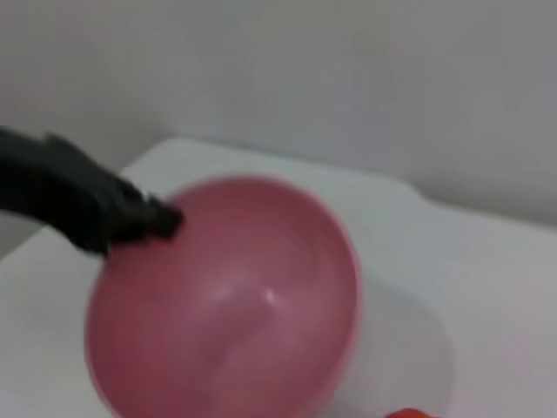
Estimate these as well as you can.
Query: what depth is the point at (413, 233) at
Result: Approx. 18.1 inches.
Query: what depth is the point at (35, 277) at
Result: Approx. 22.9 inches.
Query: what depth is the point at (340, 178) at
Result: Approx. 21.8 inches.
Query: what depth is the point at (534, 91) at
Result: Approx. 14.5 inches.
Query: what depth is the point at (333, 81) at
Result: Approx. 19.2 inches.
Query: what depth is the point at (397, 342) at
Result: Approx. 14.9 inches.
